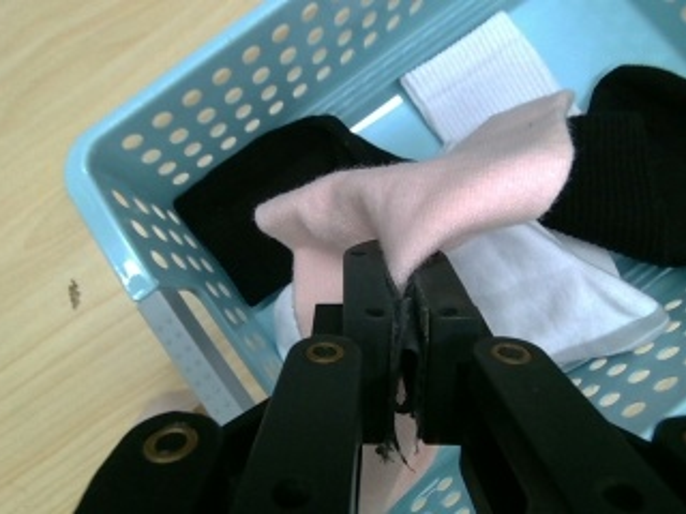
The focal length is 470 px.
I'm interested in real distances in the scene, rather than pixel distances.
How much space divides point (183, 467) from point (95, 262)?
0.777 feet

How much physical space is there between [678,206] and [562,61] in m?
0.10

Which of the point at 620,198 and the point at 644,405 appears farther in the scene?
the point at 620,198

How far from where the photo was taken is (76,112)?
268 millimetres

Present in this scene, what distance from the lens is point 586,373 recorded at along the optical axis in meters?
0.21

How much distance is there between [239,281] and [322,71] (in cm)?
11.5

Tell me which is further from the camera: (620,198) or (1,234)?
(1,234)

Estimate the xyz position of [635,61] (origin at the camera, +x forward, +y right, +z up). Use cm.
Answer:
(24.9, 16.0, 10.7)

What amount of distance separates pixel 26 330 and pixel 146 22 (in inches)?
7.39

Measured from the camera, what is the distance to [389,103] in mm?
255

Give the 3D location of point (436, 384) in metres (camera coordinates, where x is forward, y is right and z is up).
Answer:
(0.081, 0.016, -0.022)

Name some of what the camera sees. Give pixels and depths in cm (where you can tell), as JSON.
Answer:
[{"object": "soft pink knitted sock", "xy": [453, 193]}, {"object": "ribbed black sock", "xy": [669, 161], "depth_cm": 22.8}]

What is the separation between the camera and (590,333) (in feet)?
0.66

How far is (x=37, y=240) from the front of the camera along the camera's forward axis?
0.858 feet

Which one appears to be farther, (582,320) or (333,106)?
(333,106)

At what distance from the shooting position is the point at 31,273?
0.26m

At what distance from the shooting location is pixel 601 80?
0.24 metres

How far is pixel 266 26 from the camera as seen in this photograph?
184 millimetres
